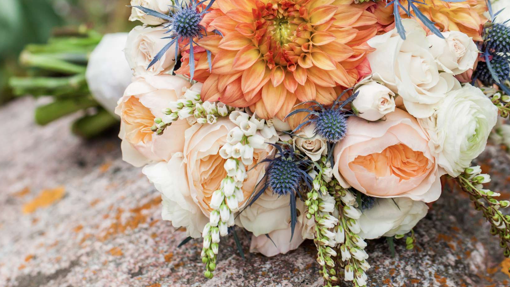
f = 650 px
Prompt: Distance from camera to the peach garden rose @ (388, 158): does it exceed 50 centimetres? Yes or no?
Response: no

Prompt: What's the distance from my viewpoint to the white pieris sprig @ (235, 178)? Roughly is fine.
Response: 33 centimetres

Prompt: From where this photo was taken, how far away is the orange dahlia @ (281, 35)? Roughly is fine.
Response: 35 centimetres

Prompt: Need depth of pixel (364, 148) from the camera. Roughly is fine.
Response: 34 centimetres

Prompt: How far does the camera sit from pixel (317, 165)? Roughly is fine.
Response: 36 centimetres

